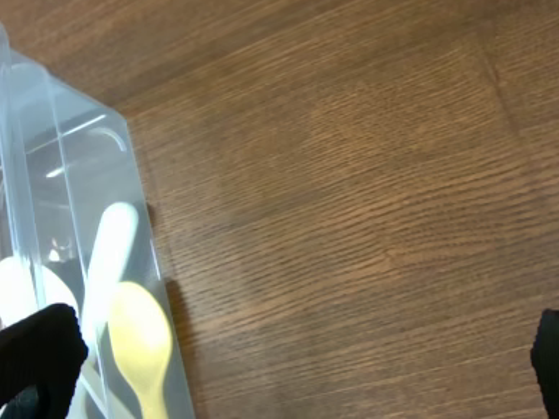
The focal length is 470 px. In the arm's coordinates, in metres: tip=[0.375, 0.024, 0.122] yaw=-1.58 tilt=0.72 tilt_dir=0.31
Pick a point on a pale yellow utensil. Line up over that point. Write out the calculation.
Pale yellow utensil: at (140, 326)
Going straight down, the gripper lands at: (383, 299)
Gap right in the image ~ -0.121 m
Gap up in the image ~ -0.015 m
Image right, in the arm's axes = (cos(yaw), sin(yaw)) = (cos(-1.58), sin(-1.58)) = (-0.009, -1.000)
Image up, in the arm's axes = (-sin(yaw), cos(yaw)) = (1.000, -0.009)
Move = gap right * image right + gap up * image up = -0.121 * (-0.009, -1.000) + (-0.015) * (1.000, -0.009) = (-0.014, 0.121) m
Target = tip + move = (0.375, 0.024) + (-0.014, 0.121) = (0.361, 0.145) m
Length of the move = sqrt((-0.014)**2 + 0.121**2) = 0.122 m
Already lined up (within 0.02 m)? 0.122 >= 0.02, so no
